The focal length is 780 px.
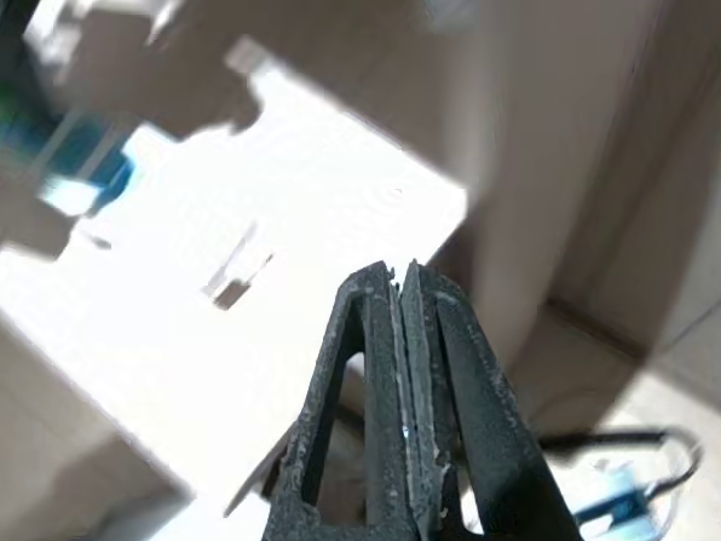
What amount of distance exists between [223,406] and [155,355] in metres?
0.047

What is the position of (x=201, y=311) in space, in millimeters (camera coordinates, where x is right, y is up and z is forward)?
(-84, -22, 404)

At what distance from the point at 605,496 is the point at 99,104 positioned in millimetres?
866

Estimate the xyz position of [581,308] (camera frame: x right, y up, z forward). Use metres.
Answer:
(0.306, -0.054, 1.097)

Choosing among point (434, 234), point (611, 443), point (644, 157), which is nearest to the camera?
point (434, 234)

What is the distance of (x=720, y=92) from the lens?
541mm

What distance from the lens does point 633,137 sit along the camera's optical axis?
0.658 m

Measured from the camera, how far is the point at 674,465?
1.054 metres

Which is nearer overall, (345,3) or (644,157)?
(345,3)

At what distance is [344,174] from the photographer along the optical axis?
1.386 feet

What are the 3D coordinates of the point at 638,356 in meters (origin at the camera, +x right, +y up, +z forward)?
(0.388, -0.122, 1.099)

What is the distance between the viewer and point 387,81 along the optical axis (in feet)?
1.442

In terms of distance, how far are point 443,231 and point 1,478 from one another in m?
1.005

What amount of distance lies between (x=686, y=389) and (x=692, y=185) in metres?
0.511

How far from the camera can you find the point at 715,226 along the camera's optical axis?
68.3 cm

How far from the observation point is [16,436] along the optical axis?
1.165 meters

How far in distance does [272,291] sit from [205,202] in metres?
0.067

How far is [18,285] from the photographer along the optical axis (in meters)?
0.425

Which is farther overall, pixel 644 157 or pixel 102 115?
pixel 644 157

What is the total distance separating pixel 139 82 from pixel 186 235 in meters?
0.109

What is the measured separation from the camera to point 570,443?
1.096 m

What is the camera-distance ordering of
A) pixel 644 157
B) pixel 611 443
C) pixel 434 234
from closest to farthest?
pixel 434 234, pixel 644 157, pixel 611 443
